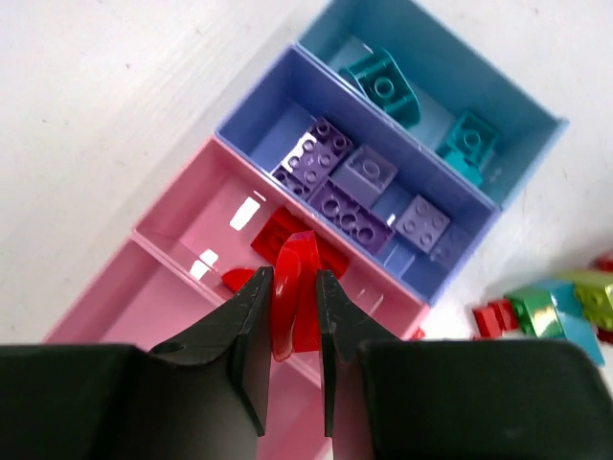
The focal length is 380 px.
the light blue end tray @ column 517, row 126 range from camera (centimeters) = 26.3
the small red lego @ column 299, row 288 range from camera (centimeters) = 13.0
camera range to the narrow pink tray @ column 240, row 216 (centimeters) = 28.5
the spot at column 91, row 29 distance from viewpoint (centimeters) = 28.8
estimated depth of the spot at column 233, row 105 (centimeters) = 29.4
